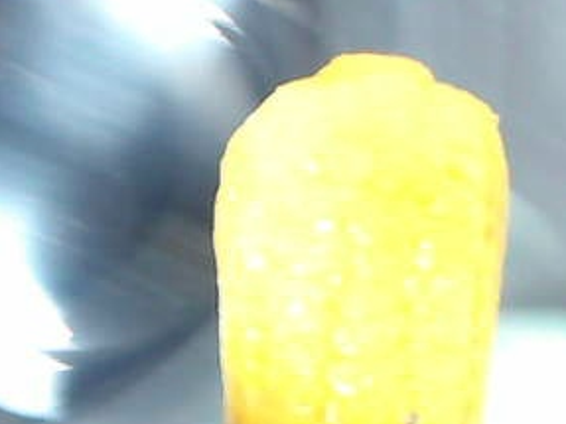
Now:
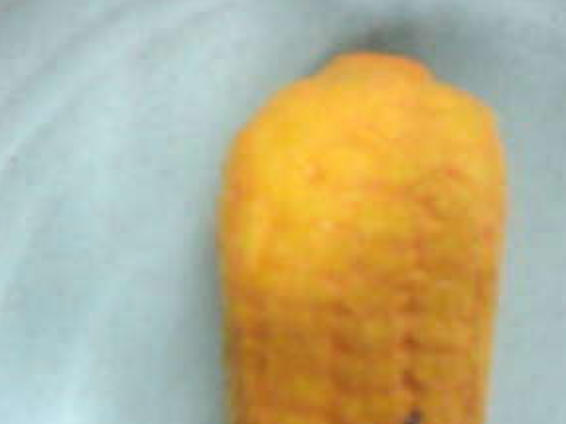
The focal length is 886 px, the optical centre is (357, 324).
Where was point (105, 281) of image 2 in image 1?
out of view
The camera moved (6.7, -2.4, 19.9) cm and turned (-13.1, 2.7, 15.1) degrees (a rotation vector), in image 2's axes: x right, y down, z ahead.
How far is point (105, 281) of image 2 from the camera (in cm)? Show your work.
In image 1: out of view, so can't triangulate
Depth by eye ≈ 14.4 cm
